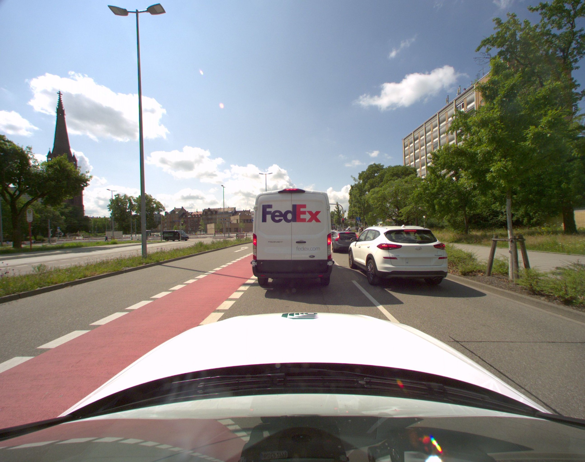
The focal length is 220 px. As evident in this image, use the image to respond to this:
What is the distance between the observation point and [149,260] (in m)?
9.83

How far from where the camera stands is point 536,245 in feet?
35.8

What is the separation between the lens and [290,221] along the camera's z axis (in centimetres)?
530

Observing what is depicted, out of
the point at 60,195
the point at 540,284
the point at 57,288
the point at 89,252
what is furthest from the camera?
the point at 60,195

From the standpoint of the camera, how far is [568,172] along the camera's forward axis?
12.0 meters

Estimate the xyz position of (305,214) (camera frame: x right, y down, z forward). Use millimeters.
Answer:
(209, -374, 5327)

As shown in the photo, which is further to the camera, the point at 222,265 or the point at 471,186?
the point at 222,265

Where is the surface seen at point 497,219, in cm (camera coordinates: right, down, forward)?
(2292, -113, 2493)

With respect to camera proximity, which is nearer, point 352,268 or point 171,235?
point 352,268

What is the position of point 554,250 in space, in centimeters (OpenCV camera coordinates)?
(1165, 91, 989)

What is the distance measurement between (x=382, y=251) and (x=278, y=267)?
2688 millimetres

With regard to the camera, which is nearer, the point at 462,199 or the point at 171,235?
the point at 462,199

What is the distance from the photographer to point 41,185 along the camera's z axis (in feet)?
70.8

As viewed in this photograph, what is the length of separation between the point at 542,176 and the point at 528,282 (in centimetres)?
1314

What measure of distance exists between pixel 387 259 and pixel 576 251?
389 inches

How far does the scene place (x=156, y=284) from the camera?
6.35 meters

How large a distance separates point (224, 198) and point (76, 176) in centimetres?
2997

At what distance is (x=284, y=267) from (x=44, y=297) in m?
5.64

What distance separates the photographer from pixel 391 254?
5736 mm

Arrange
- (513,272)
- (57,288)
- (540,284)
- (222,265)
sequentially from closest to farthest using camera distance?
(540,284), (513,272), (57,288), (222,265)

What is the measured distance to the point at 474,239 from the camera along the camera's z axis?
15221 millimetres

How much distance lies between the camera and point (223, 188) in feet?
175

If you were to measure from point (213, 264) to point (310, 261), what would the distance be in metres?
6.34
